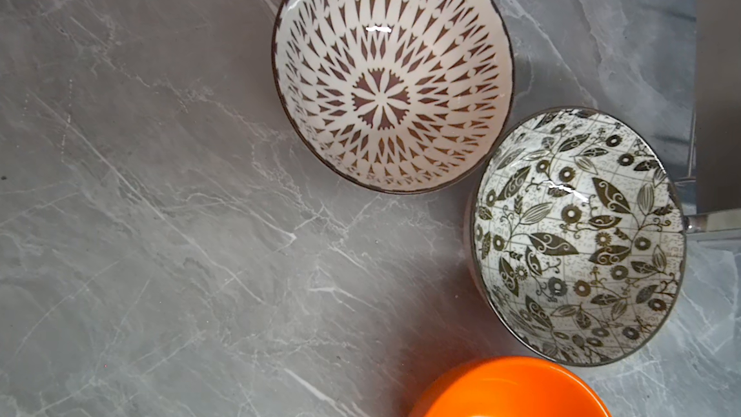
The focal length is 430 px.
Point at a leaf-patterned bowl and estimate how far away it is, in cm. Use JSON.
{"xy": [574, 210], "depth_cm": 25.6}
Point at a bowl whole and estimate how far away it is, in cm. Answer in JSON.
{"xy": [389, 40], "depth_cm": 23.9}
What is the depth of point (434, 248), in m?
0.253
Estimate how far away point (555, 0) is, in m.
0.285
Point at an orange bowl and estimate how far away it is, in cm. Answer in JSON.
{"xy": [501, 397], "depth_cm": 21.6}
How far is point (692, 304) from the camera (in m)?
0.285
